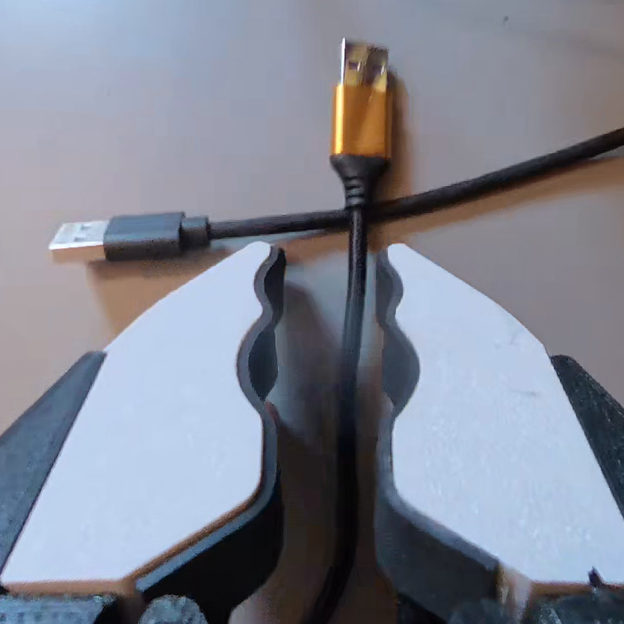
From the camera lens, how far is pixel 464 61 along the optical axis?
151mm

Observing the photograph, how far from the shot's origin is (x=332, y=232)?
151 millimetres

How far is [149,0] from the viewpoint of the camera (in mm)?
156

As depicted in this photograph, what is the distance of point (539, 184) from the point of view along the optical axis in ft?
0.49

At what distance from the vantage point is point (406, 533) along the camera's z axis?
7.1 centimetres

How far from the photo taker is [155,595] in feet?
0.21

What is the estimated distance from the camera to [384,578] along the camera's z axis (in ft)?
0.47

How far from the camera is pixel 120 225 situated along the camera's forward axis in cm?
14.2
